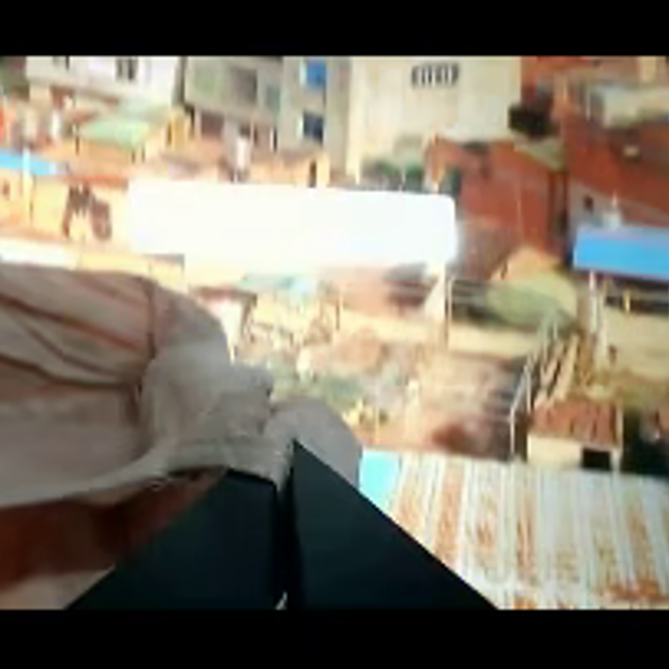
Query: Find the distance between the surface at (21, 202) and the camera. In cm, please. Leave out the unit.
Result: 54.9
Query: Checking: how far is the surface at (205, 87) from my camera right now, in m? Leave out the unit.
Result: 0.583
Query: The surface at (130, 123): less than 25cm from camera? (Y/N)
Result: N
